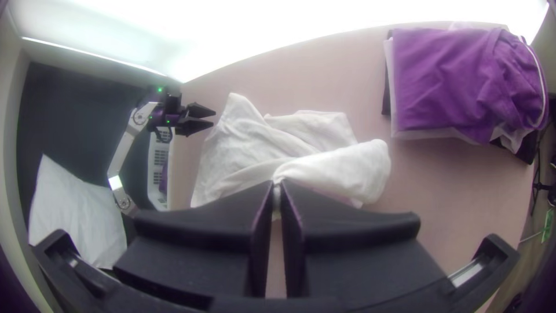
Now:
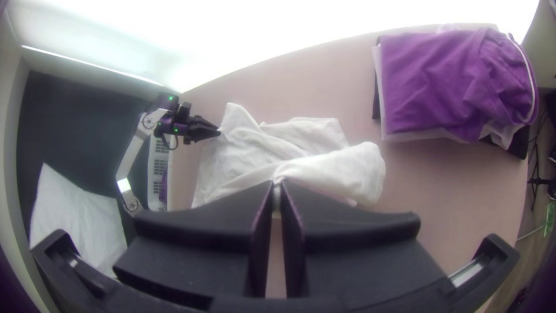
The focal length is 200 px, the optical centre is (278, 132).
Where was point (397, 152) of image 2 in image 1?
[406, 150]
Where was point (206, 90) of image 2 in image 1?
[208, 80]
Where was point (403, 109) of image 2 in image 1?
[415, 106]
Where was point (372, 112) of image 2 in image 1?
[382, 108]
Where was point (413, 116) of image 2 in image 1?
[425, 114]
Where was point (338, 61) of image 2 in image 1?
[347, 53]
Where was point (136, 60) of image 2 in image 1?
[137, 49]
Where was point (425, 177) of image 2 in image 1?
[433, 177]
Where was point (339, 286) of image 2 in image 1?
on the gripper
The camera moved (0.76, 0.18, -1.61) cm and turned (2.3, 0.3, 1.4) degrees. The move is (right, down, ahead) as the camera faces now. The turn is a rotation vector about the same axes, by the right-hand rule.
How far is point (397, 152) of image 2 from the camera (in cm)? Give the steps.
In image 1: (406, 150)
Lens distortion: too large to triangulate
Estimated depth ≈ 31.0 cm
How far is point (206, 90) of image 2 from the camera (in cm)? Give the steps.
In image 1: (208, 80)
Lens distortion: small
With the camera's turn undone = (208, 80) rotated by (-2.3, -0.3, -1.4) degrees = (206, 90)
Parallax in x = 206 − 206 = 0 px, too small to triangulate
Estimated depth ≈ 72.6 cm
